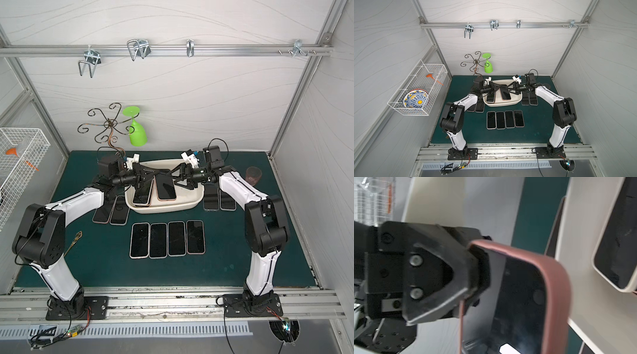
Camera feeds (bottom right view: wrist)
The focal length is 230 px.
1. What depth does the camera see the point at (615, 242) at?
26.5 centimeters
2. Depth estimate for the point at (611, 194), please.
28.3 centimeters
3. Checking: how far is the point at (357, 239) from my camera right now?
20.2 centimeters
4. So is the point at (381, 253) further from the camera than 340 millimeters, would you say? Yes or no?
no
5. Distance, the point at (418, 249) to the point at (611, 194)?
24.6 centimeters
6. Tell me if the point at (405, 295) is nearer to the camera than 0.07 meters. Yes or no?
no
